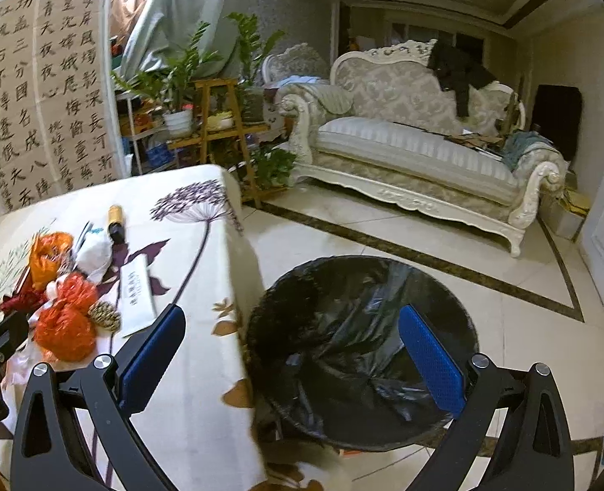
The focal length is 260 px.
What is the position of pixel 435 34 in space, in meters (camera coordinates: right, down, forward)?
(2.746, -4.156, 3.362)

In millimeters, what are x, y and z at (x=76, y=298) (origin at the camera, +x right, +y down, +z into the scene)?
(-188, 48, 153)

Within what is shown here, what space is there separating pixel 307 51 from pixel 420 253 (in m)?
3.390

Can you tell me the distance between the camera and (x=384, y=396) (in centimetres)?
27.8

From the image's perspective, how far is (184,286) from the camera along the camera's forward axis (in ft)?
0.703

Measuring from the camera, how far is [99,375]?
5.3cm

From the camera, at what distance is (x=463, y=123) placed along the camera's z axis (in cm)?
146.4

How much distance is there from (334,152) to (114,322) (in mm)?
1491

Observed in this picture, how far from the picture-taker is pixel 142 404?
0.062 metres

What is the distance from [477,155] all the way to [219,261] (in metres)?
1.465

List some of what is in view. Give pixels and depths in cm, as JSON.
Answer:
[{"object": "bin", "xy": [358, 341], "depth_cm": 32.8}]

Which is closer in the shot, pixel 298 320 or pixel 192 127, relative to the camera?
pixel 298 320

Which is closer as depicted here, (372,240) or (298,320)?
(298,320)

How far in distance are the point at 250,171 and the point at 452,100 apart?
152.4 centimetres

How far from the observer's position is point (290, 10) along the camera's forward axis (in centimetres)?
243.0

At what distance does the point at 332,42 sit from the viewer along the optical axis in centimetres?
360.4

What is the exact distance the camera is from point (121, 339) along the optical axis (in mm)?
162

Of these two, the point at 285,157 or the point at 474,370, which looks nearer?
the point at 474,370
